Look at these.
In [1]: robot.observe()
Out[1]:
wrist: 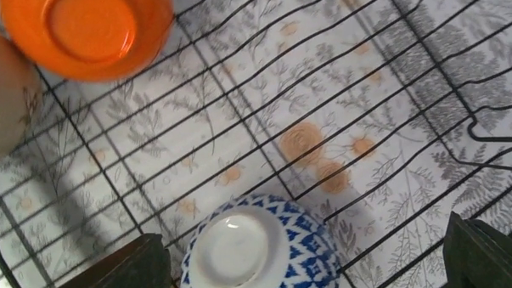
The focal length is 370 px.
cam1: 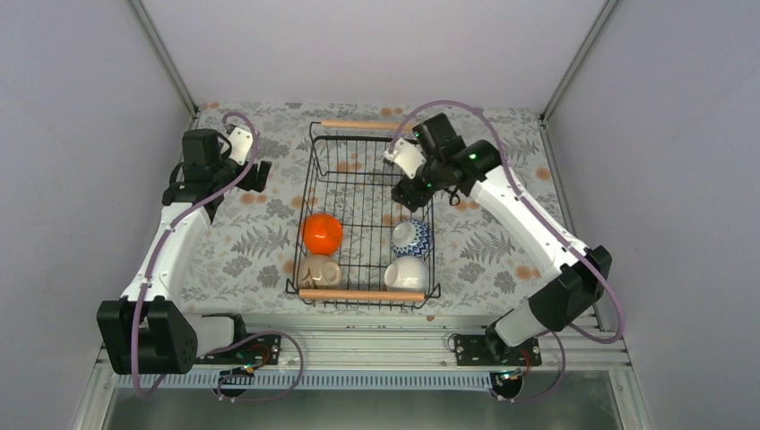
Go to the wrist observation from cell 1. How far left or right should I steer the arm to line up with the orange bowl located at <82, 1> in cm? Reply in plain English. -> The left/right gap between the gripper fingers and the orange bowl located at <82, 1> measures 14.2 centimeters left.
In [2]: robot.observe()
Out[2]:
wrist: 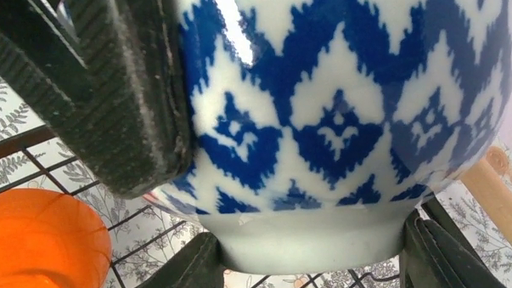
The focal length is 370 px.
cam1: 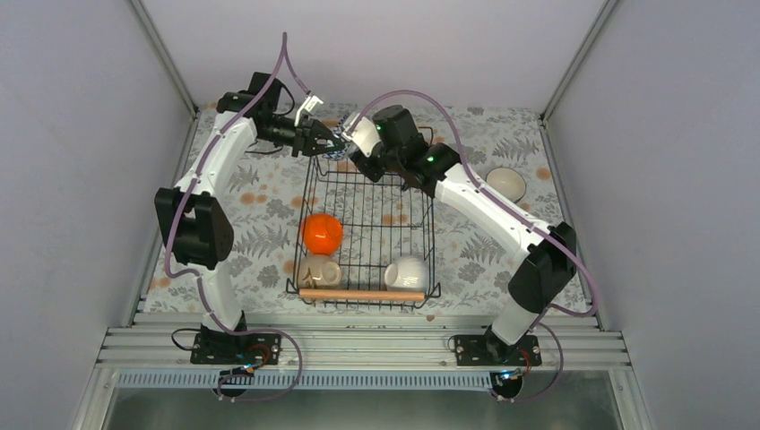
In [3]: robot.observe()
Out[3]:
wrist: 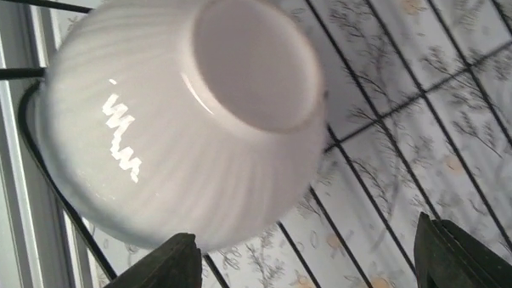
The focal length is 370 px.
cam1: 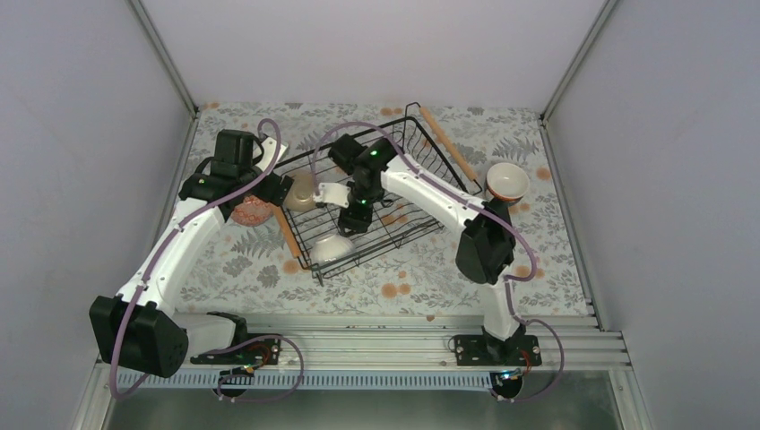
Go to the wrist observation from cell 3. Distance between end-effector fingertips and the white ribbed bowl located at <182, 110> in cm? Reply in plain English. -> The white ribbed bowl located at <182, 110> is located 5.4 centimeters from the end effector's fingertips.
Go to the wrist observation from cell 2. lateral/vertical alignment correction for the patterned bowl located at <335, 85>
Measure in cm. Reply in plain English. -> The alignment correction needed for the patterned bowl located at <335, 85> in the gripper's frame is 0.4 centimeters right and 5.3 centimeters up.
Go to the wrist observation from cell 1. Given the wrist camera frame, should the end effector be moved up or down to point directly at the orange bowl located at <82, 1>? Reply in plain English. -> Going by the hand-eye camera, the hand must shift toward the orange bowl located at <82, 1> up.
